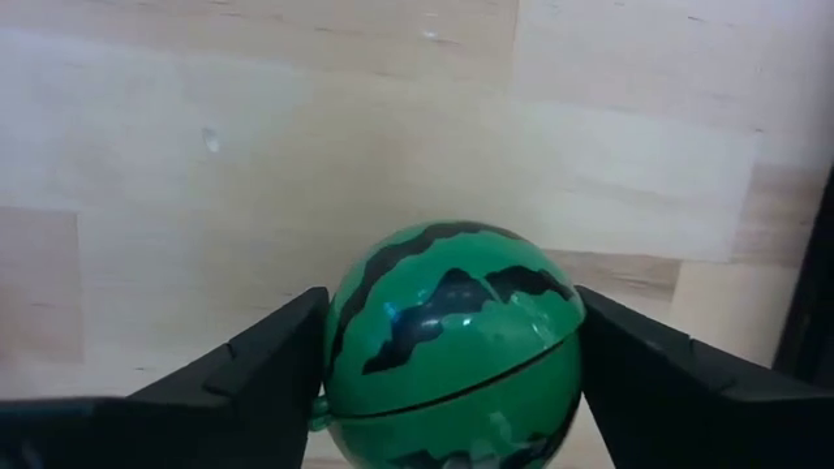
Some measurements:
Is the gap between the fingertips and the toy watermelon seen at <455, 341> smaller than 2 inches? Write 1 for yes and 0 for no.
1
